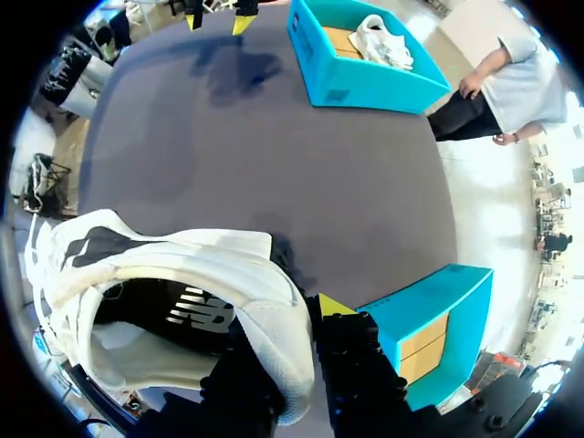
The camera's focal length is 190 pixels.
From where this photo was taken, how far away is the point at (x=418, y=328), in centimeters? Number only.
20.9

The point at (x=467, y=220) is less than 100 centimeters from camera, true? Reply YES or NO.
NO.

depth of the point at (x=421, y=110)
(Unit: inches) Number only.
14.4

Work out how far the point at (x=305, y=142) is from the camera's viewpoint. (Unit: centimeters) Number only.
33.0

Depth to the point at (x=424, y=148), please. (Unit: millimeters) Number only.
388

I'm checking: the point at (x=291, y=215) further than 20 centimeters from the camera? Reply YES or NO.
YES.

